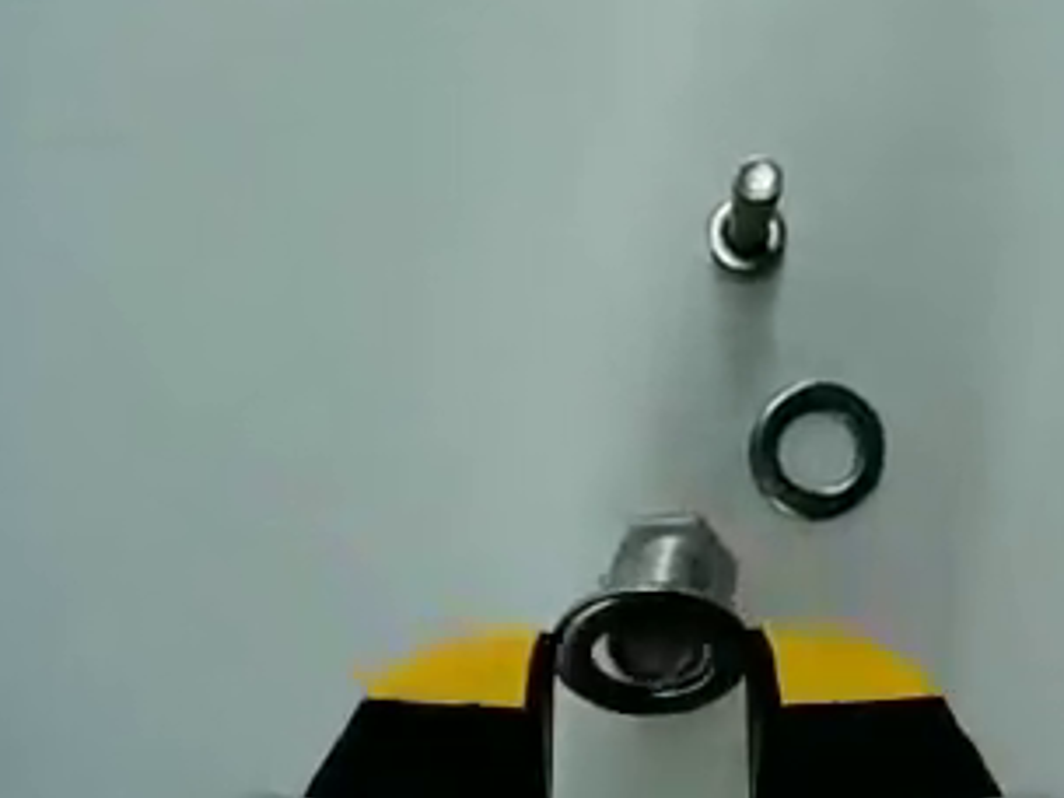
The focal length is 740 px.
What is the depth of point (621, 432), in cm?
19.8
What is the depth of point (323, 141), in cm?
21.8
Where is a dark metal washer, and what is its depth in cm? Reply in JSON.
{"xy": [838, 400], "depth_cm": 19.2}
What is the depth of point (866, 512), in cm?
18.9
